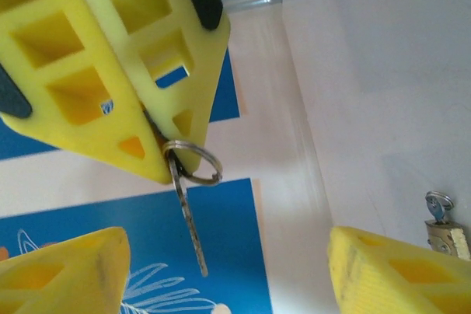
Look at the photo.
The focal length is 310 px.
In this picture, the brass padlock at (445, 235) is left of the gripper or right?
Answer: The brass padlock at (445, 235)? right.
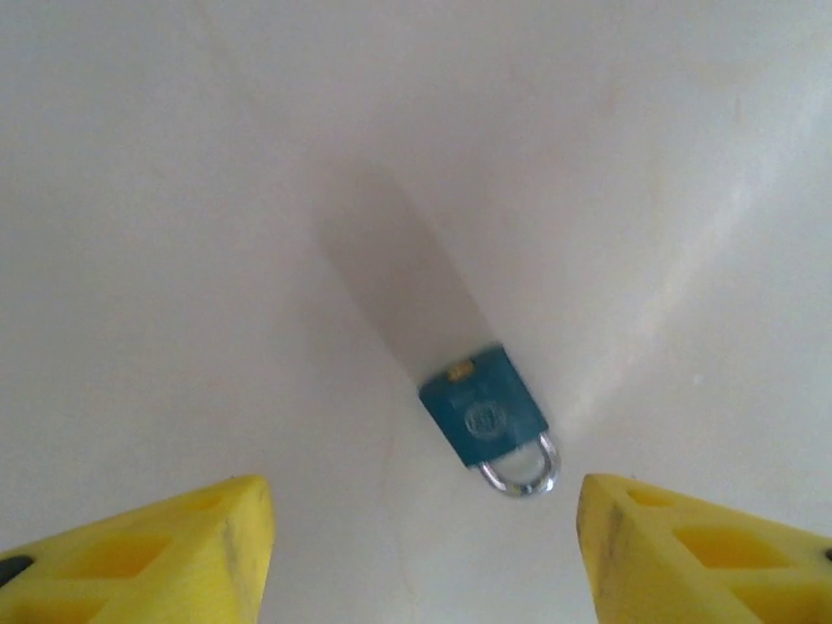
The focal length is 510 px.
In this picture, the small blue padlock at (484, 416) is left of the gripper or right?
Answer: The small blue padlock at (484, 416)? right.
